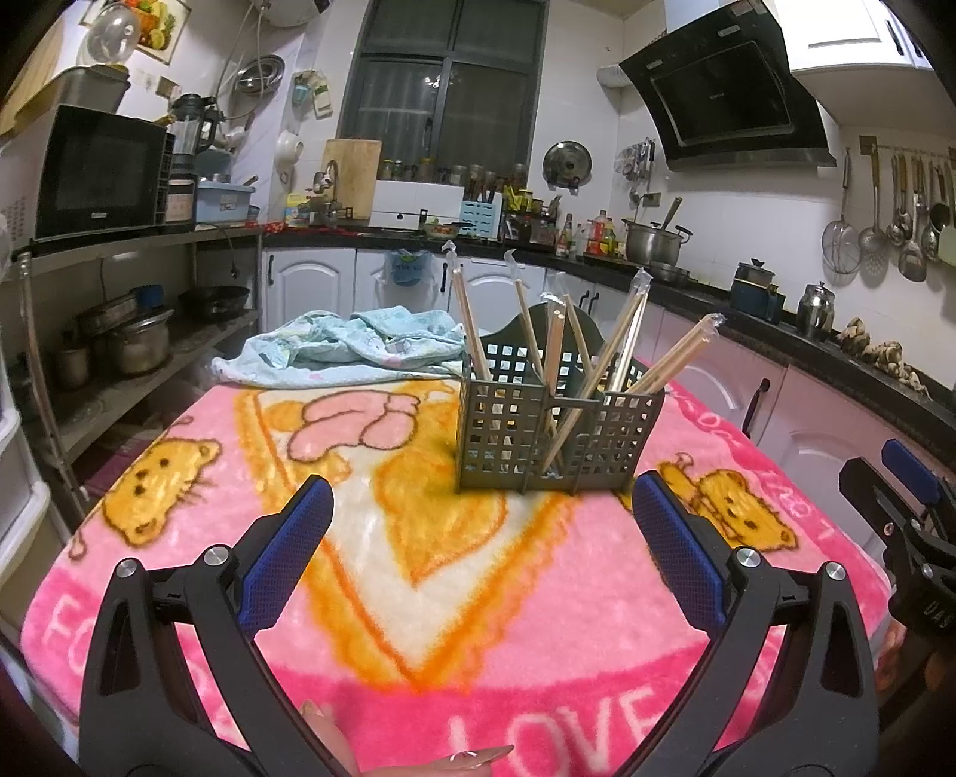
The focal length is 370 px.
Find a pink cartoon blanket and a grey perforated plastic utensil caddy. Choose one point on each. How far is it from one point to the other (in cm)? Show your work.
Pink cartoon blanket: at (443, 621), depth ≈ 19.0 cm
Grey perforated plastic utensil caddy: at (502, 413), depth ≈ 29.0 cm
Difference in the image plane ≈ 12.8 cm
Depth difference = 29.0 − 19.0 = 10.0 cm
Total distance = √(difference in the image plane² + depth difference²) = √(12.8² + 10.0²) = 16.2 cm
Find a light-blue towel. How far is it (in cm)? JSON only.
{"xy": [389, 343], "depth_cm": 57.3}
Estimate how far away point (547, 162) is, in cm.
183.5
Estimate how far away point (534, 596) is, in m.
0.216
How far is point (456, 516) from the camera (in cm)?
28.4
